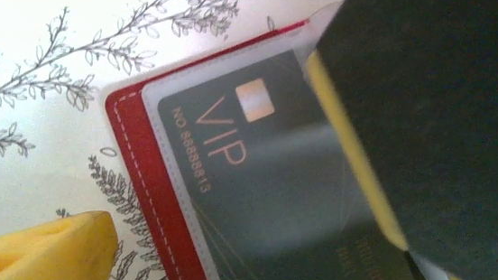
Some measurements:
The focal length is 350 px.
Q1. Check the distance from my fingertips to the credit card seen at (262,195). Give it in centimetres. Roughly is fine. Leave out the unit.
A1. 1

